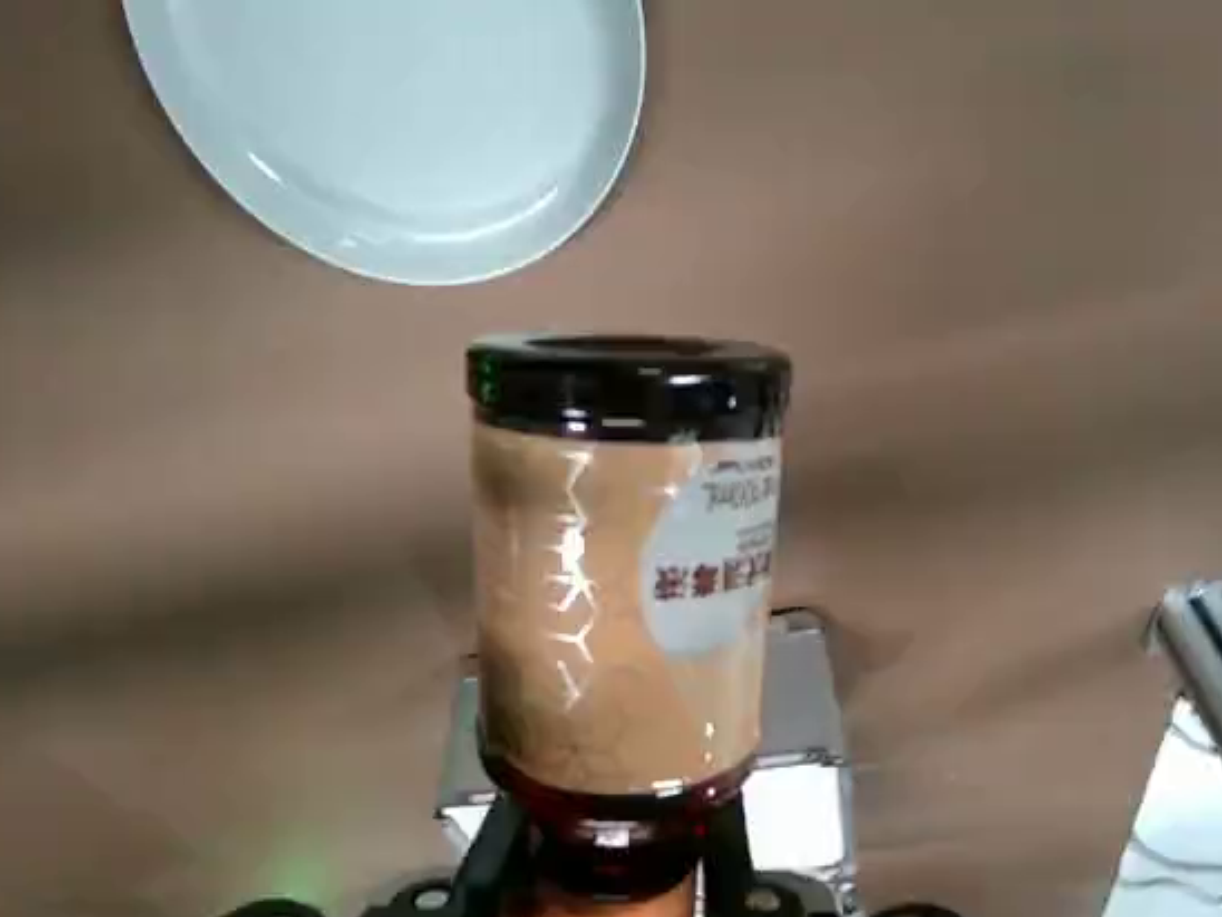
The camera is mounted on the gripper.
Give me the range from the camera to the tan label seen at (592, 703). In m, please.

0.116

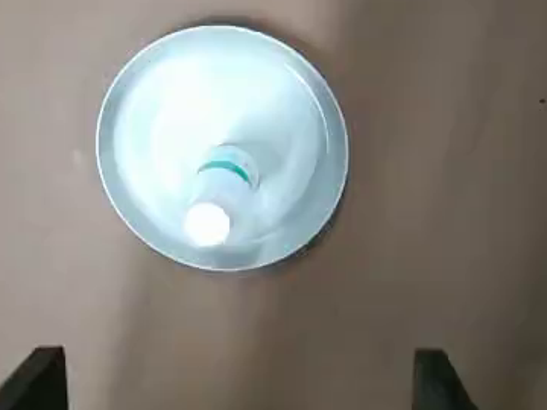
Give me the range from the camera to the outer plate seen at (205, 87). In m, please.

0.430

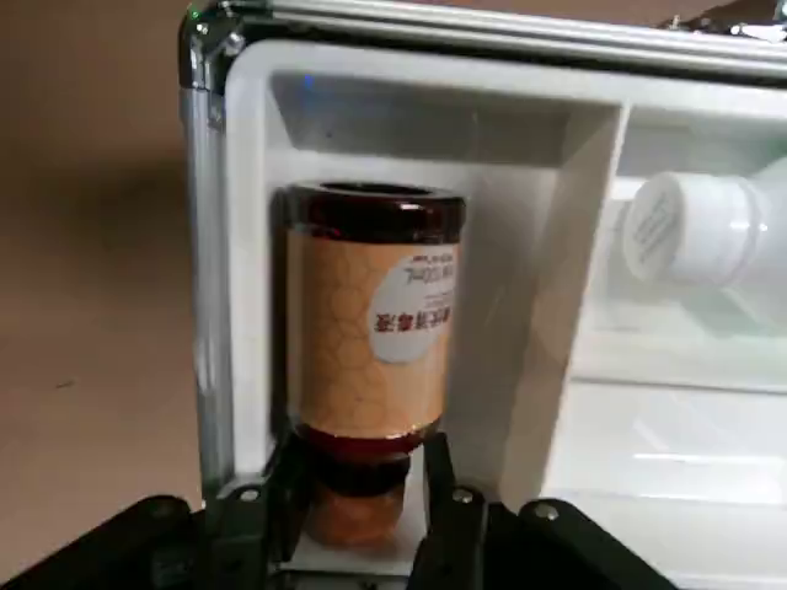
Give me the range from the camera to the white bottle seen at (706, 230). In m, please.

0.112

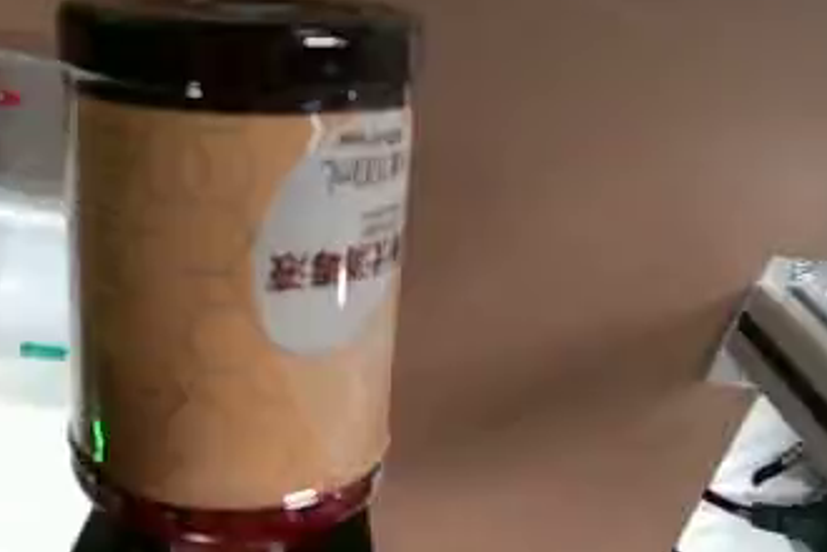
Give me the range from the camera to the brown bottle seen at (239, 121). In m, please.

0.105

